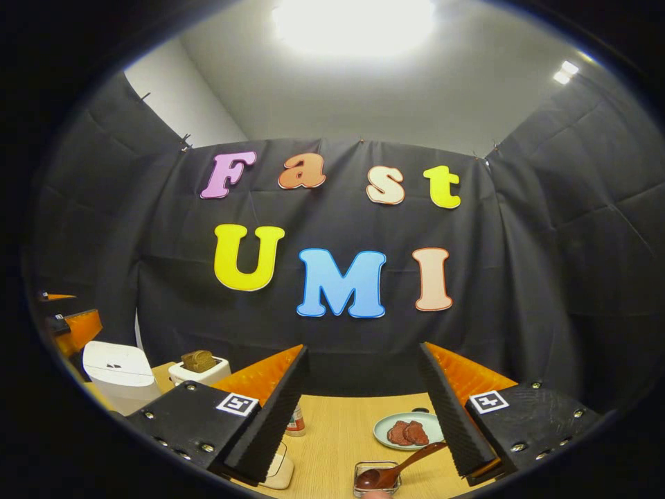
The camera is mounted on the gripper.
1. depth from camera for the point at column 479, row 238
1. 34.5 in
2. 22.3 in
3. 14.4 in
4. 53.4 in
1. 34.5 in
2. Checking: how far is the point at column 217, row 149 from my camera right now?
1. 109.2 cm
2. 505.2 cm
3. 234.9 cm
1. 109.2 cm
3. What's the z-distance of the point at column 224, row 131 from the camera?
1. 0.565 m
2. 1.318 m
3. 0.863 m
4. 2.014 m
4. 2.014 m
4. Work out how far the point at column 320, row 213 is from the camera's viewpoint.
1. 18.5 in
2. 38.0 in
2. 38.0 in
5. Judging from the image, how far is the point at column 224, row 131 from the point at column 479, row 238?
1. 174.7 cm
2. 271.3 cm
2. 271.3 cm
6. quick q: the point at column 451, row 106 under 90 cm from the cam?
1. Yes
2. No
2. No
